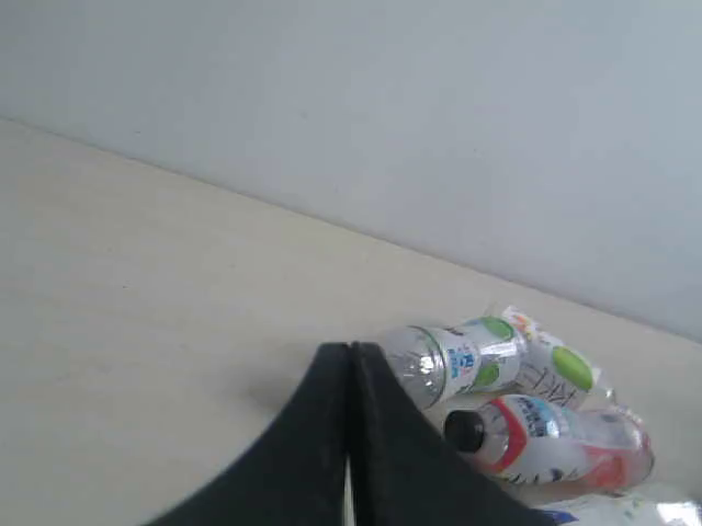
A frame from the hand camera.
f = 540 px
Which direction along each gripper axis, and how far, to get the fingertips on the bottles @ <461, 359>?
right 93 mm, down 185 mm, forward 291 mm
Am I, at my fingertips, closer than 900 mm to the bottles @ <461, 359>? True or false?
true
